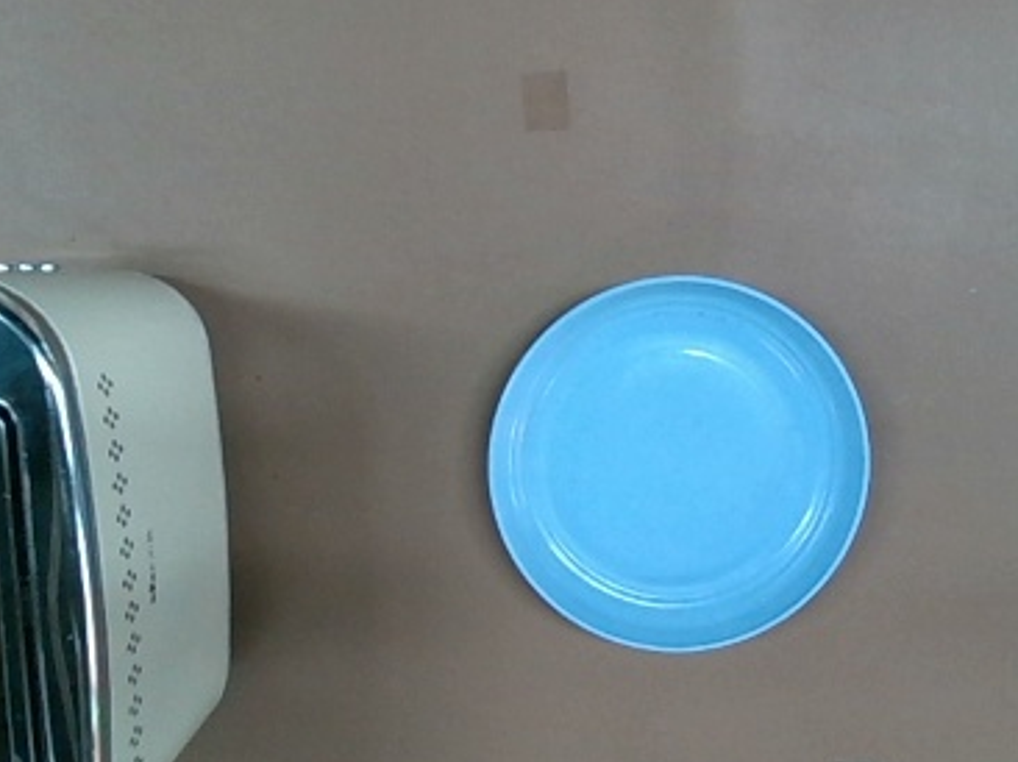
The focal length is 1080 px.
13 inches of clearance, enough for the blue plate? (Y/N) Y
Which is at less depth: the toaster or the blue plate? The toaster
